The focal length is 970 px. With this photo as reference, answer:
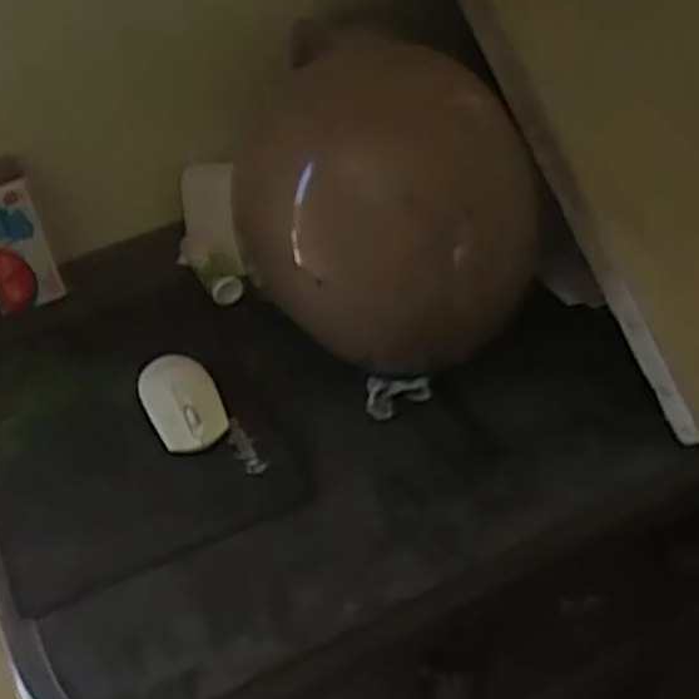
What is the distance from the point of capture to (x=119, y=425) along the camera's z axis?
2.619ft

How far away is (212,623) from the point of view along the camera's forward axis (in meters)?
0.664

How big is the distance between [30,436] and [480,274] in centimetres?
39.3

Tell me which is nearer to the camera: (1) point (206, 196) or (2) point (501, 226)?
(2) point (501, 226)

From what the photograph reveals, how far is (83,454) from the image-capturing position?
775 millimetres

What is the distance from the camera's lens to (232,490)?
75.4 cm

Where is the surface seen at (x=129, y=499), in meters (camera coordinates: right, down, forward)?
(-0.169, 0.115, 0.741)

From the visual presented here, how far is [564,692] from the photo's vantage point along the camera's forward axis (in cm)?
112.6

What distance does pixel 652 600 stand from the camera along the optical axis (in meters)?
1.046

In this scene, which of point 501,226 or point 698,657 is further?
point 698,657

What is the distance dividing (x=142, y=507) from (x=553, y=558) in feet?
1.017

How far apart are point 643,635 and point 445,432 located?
48.6cm

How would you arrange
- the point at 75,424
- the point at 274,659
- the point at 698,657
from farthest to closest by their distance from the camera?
the point at 698,657 → the point at 75,424 → the point at 274,659

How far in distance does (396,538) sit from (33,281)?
431mm

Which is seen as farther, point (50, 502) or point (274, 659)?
point (50, 502)

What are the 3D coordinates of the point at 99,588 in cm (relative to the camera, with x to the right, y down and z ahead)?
(-18.0, 17.2, 69.2)

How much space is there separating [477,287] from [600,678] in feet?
1.883

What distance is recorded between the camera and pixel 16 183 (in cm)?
84.3

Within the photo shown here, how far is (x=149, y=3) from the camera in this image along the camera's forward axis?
36.23 inches

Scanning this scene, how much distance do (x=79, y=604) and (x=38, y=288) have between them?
34.9cm

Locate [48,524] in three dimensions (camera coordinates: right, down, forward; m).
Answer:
(-0.228, 0.132, 0.725)

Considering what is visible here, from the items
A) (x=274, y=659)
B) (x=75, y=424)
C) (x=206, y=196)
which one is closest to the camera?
(x=274, y=659)

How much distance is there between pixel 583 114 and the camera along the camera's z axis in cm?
101.6
